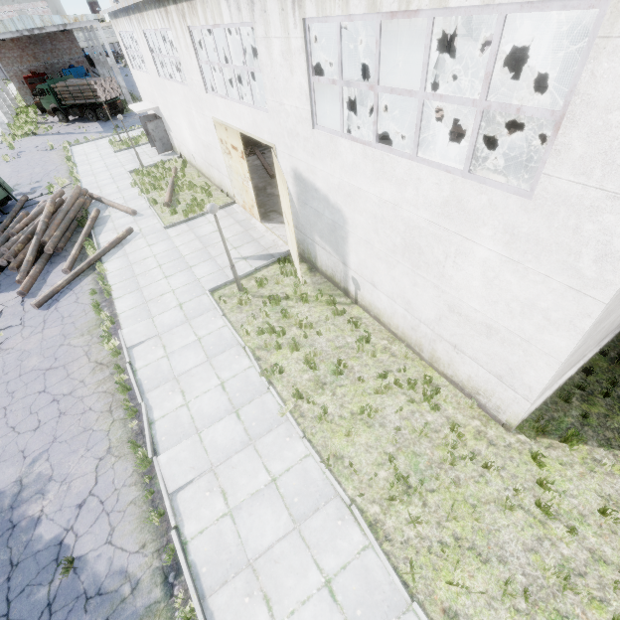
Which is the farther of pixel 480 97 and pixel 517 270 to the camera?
pixel 517 270

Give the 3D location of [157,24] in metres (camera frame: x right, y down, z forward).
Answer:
(-6.91, -12.96, 14.31)

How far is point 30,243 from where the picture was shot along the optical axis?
47.5 feet

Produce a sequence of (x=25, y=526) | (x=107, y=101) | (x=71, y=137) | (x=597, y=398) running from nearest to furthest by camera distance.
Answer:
(x=25, y=526)
(x=597, y=398)
(x=71, y=137)
(x=107, y=101)

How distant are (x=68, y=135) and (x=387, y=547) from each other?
139 ft

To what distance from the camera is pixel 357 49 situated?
25.5 meters

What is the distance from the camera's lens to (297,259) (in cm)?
1043

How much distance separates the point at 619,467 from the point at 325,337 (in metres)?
6.91

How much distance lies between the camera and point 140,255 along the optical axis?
1394cm

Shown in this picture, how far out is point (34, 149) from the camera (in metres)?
29.1

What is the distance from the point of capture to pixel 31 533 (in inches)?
261

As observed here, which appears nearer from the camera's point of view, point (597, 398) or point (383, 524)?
point (383, 524)

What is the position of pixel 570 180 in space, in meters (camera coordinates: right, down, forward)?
(3.27, -1.62, 3.98)

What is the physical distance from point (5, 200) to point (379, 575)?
27.0 meters

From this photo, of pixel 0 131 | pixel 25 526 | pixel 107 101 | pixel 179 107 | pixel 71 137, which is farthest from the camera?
pixel 0 131

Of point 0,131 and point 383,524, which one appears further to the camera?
point 0,131

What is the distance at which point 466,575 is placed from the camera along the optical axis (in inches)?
215

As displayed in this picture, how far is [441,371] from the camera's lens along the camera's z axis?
811cm

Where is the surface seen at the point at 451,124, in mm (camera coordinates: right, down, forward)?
(6892, -9026, 15439)

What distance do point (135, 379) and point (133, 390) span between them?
0.41 m

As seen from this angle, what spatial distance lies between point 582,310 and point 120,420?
9988 millimetres

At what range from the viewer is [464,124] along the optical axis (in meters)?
15.3

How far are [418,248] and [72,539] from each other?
931 cm
